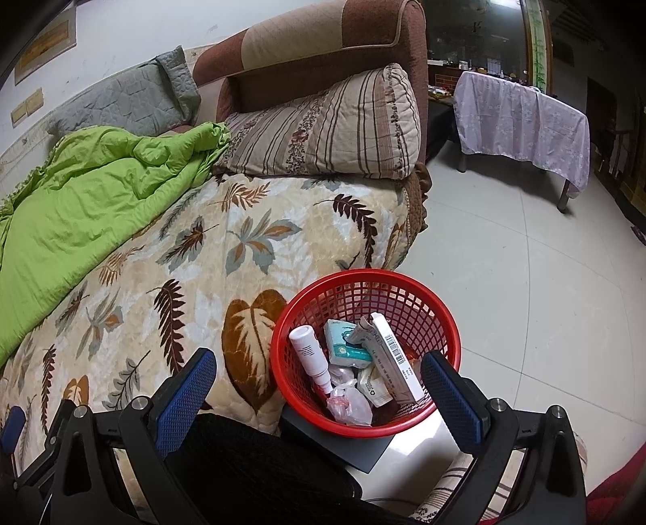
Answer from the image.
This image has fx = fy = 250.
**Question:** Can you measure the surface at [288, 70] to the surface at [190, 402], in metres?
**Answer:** 0.894 m.

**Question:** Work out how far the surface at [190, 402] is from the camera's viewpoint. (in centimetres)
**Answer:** 7.9 cm.

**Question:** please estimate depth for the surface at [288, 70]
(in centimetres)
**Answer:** 59.2 cm.

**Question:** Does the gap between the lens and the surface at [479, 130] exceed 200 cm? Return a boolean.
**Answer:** False

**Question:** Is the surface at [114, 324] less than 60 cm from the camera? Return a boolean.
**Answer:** True

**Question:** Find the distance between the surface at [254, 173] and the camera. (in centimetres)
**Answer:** 62.7 cm.

